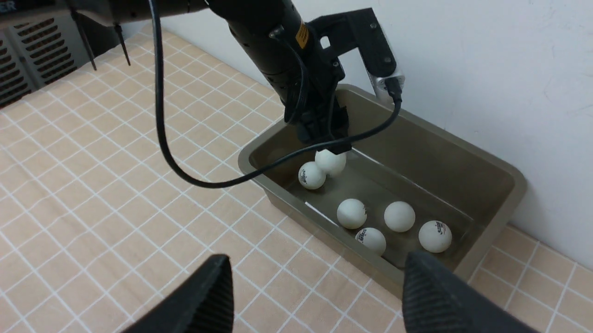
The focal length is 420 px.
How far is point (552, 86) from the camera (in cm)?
43.9
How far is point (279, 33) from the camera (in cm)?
31.3
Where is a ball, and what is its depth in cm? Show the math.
Location: (435, 237)
Edges: (423, 225), (446, 248)
Apparent span = sqrt((446 - 423)^2 + (248 - 225)^2) = 33 px
True span ≈ 3.9 cm
Depth = focal length * true span / apparent span = 420 * 3.9 / 33 = 49.6 cm
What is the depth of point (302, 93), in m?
0.375
